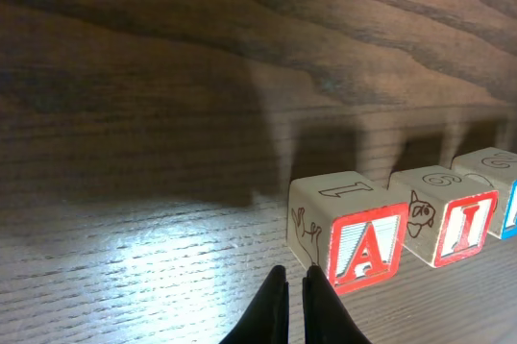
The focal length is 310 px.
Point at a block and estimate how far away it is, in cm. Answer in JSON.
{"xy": [347, 215], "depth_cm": 9.3}
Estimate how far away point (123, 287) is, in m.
0.100
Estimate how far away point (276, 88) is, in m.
0.100
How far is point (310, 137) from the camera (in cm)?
11.1
